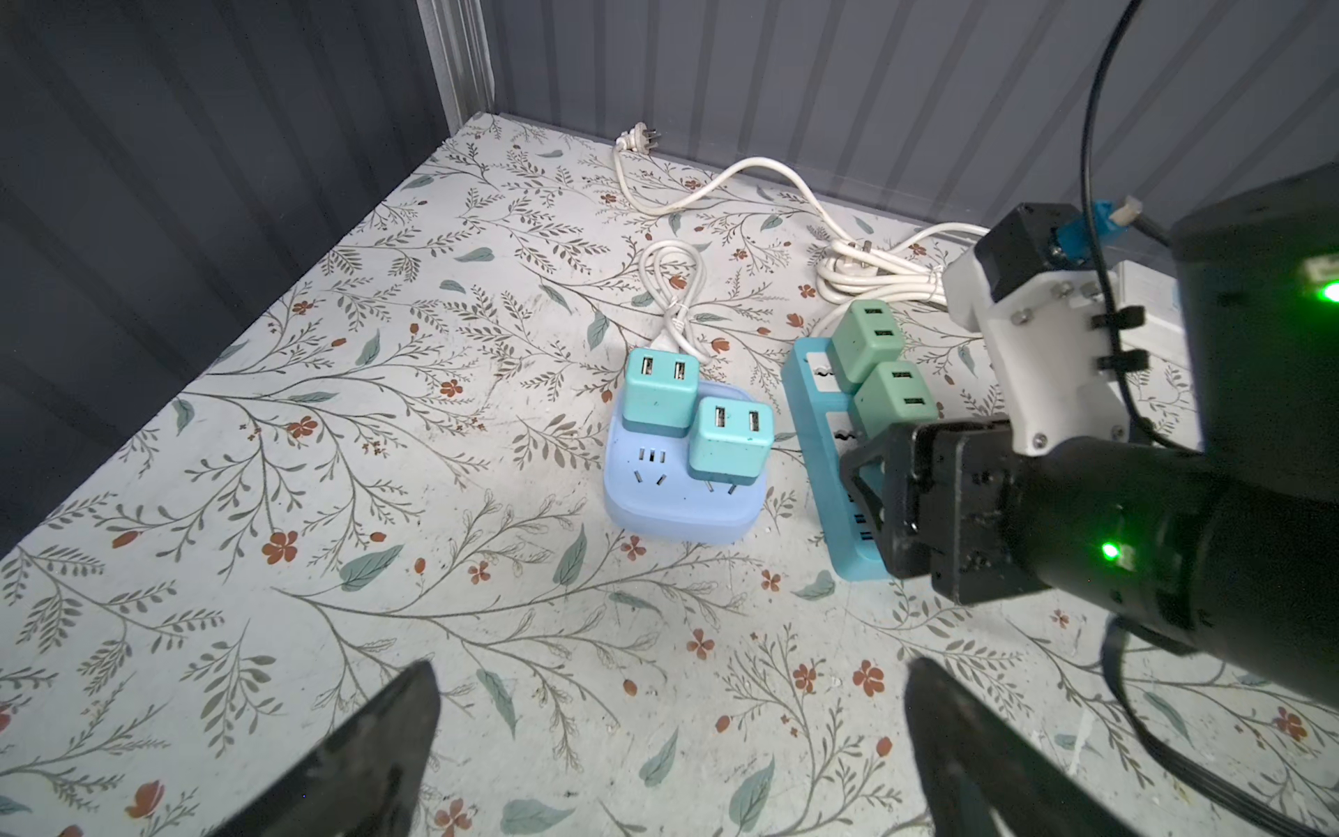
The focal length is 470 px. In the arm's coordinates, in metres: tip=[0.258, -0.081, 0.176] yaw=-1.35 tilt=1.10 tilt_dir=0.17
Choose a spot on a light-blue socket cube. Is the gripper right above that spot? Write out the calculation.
Light-blue socket cube: pixel (681, 508)
Where the gripper would land: (629, 748)
Gap right in the picture ≈ 0.023 m
Gap up in the picture ≈ 0.104 m
Picture right, in the arm's axes = (cos(yaw), sin(yaw)) = (cos(-1.35), sin(-1.35)) = (0.219, -0.976)
Picture up, in the arm's axes = (-sin(yaw), cos(yaw)) = (0.976, 0.219)
Move = gap right × picture right + gap up × picture up = 0.023 × (0.219, -0.976) + 0.104 × (0.976, 0.219) = (0.107, 0.000) m
New position = tip + move = (0.258, -0.081) + (0.107, 0.000) = (0.365, -0.081) m
Length of the move = √(0.107² + 0.000²) = 0.107 m
Lined up (within 0.02 m)? 0.107 ≥ 0.02, so no
